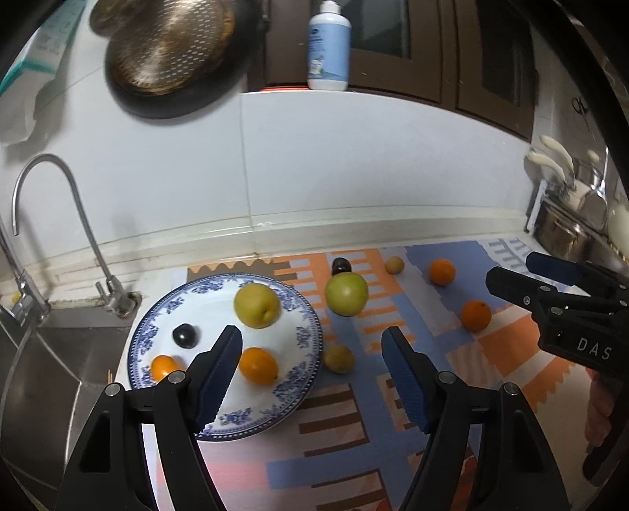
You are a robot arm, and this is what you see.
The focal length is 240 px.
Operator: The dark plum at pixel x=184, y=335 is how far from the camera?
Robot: Roughly 8.6 in
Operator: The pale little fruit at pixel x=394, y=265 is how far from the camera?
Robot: Roughly 12.9 in
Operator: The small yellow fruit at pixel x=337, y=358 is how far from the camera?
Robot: Roughly 8.0 in
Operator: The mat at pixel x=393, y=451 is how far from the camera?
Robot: Roughly 5.7 in
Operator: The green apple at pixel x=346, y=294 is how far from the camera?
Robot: Roughly 9.9 in
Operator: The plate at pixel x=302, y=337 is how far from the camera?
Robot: Roughly 9.3 in
